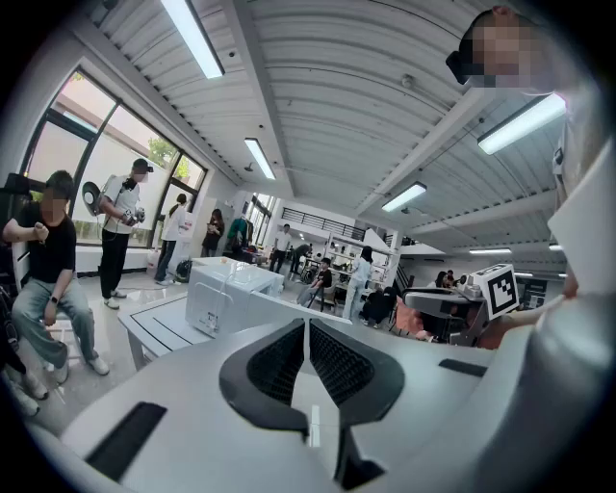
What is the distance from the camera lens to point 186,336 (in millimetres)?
424

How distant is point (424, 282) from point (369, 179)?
4819 millimetres

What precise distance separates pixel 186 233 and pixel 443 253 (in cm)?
738.1

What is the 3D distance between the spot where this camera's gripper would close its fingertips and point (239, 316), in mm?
469

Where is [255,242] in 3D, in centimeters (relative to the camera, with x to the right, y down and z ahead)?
(-193.1, -24.9, 523.9)

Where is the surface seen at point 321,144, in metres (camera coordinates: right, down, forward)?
(0.227, -1.644, 2.014)

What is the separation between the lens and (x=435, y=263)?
454.8 centimetres

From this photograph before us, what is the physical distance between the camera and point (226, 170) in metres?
3.451

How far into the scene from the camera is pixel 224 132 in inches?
80.16

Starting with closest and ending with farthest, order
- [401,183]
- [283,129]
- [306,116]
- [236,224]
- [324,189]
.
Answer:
[306,116] → [283,129] → [401,183] → [324,189] → [236,224]

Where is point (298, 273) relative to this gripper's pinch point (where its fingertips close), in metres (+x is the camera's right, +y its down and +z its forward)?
(-0.309, 0.814, 4.863)

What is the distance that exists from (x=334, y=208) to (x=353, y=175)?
166.5 cm

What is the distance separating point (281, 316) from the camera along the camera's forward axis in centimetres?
45.1

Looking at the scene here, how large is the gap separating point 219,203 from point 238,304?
12.006ft

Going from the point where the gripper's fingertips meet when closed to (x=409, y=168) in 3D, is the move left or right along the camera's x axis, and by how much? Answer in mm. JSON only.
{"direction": "right", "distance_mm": 1440}

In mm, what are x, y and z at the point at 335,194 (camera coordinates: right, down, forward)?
(743, -1440, 3723)

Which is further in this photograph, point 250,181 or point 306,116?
point 250,181

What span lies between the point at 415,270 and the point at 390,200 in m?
4.612

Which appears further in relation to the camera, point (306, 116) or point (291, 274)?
point (291, 274)

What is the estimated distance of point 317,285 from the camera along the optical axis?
3080mm

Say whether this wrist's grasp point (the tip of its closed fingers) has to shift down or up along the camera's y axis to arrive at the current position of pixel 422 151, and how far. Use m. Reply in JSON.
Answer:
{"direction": "up", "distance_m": 1.249}

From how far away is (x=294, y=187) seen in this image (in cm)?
375.3

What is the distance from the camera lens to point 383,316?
3.350m

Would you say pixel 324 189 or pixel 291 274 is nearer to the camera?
pixel 324 189

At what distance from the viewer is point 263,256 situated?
5.126 m

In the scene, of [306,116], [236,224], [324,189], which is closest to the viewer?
[306,116]

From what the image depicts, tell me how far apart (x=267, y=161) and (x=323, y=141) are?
1022 mm
